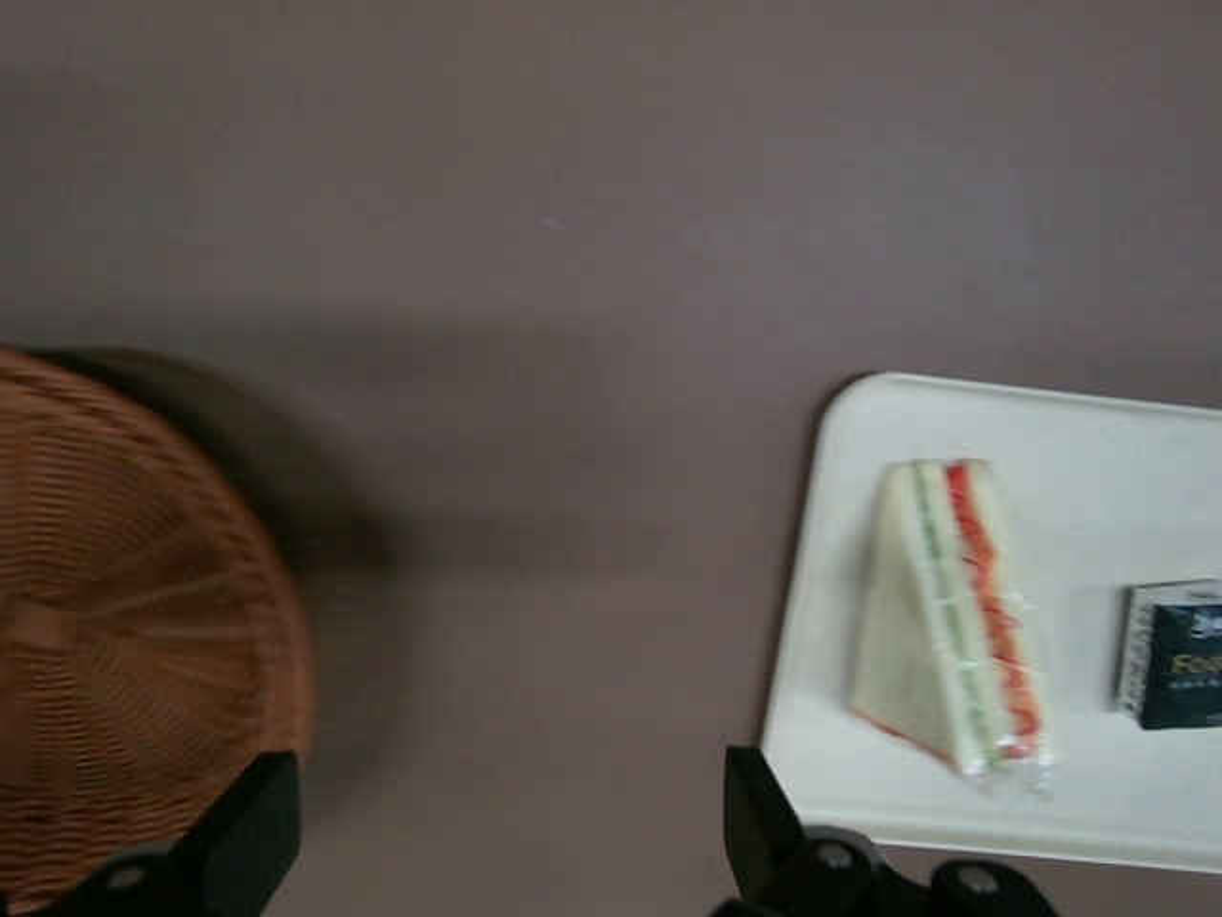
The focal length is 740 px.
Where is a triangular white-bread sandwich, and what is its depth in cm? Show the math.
Pixel: (948, 677)
Edge pixels: (952, 463), (952, 763)
Size in the image = 763 − 463 = 300 px
Real size ≈ 14.4 cm
Depth = focal length × real size / size in the image = 740 × 14.4 / 300 = 35.5 cm
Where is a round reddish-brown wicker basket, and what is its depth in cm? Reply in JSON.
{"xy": [159, 658], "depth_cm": 38.4}
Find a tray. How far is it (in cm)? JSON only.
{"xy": [1104, 478], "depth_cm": 38.0}
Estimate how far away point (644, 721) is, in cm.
41.1
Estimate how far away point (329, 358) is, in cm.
36.2
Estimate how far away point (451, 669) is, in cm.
40.2
